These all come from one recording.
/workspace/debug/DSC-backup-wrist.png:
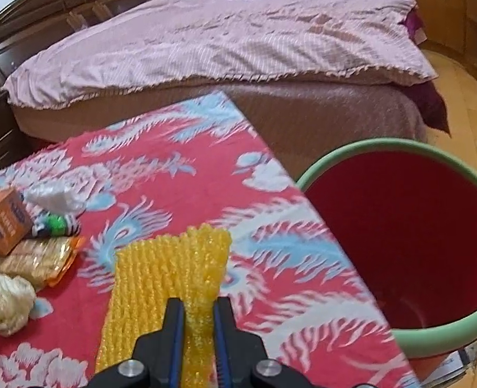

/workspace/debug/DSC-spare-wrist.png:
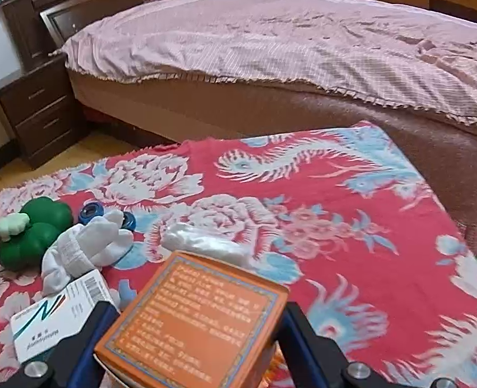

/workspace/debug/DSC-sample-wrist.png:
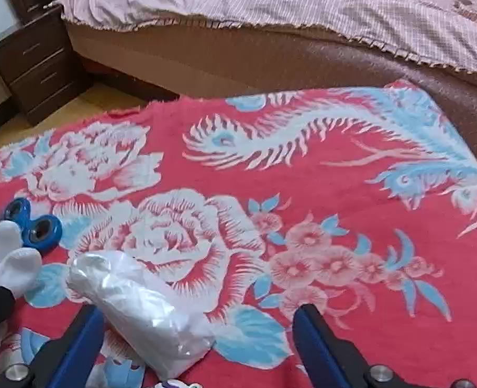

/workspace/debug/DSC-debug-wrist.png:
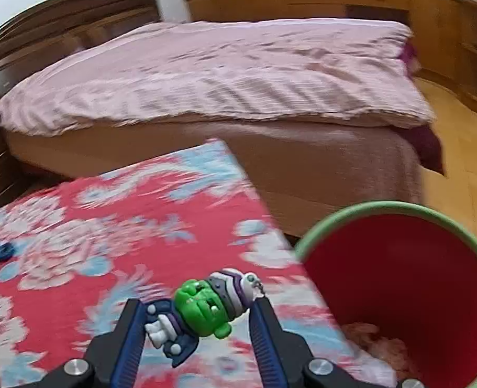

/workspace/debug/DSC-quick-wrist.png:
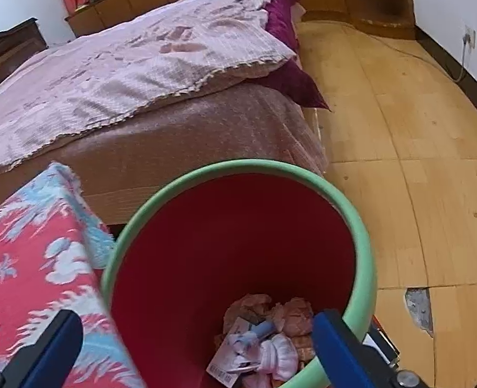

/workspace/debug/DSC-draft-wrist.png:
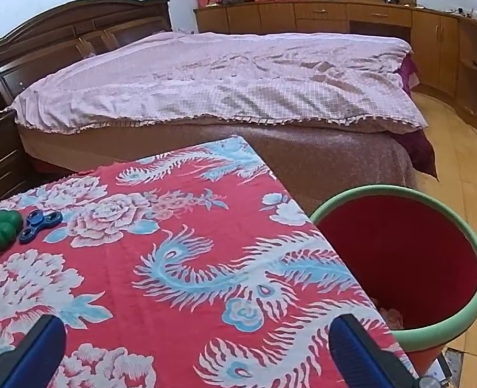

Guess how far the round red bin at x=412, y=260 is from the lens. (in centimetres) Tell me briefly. Somewhere near 42.8 cm.
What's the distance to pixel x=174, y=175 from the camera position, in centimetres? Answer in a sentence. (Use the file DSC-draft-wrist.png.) Pixel x=174, y=175 sits about 47.1 cm away.
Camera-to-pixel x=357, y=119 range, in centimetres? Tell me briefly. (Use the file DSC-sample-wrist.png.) Depth: 23.2 cm.
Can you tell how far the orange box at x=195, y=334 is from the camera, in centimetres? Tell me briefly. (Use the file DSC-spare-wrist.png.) Maybe 8.5 cm.
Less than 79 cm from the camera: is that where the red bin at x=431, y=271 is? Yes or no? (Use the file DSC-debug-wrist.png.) Yes
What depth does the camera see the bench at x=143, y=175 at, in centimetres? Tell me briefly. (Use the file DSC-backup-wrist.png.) Depth: 33.3 cm.
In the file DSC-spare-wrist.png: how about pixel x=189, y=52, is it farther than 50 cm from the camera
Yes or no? Yes
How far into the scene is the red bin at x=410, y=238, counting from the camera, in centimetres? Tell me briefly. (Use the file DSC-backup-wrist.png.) Estimated at 38.0 cm.
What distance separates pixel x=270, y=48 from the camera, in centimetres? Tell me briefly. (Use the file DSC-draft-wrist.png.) Maybe 165.4 cm.
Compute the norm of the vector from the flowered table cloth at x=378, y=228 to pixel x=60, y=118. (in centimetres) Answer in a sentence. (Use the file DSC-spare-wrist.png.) My estimate is 169.6 cm.
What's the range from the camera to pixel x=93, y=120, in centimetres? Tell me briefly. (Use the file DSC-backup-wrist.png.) Somewhere near 114.6 cm.
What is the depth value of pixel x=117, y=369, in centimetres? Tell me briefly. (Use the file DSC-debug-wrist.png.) 7.1 cm from the camera.
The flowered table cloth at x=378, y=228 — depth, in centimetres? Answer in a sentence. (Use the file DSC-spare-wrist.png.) It's about 26.3 cm away.
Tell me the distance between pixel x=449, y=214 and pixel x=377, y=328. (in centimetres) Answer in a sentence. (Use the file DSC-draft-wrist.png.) I get 23.0 cm.
